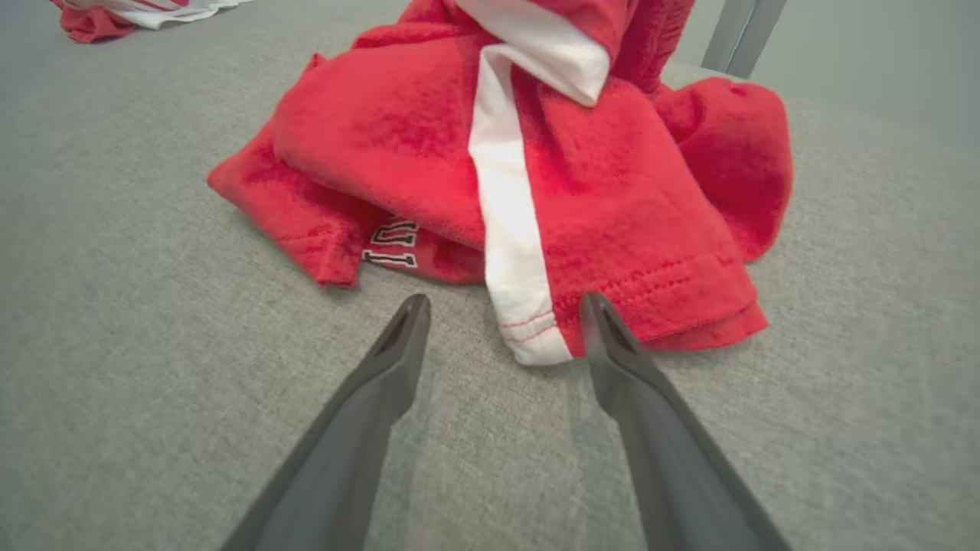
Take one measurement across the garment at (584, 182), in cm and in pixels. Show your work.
True span ≈ 21.1 cm
Opposite edges: (208, 182), (792, 182)
Apparent span = 792 - 208 = 584 px
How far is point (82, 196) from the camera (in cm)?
17.2
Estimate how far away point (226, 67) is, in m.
0.250
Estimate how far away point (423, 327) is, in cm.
10.3
